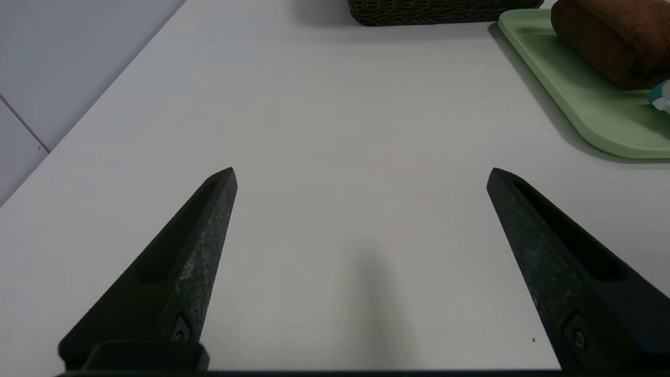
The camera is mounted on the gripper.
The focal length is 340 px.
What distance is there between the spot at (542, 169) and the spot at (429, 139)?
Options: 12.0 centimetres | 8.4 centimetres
8.4 centimetres
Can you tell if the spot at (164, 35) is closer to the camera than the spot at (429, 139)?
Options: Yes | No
No
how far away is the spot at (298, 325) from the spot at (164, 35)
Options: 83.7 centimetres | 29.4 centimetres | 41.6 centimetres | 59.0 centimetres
41.6 centimetres
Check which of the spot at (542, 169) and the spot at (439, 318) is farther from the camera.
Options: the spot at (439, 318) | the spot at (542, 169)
the spot at (542, 169)
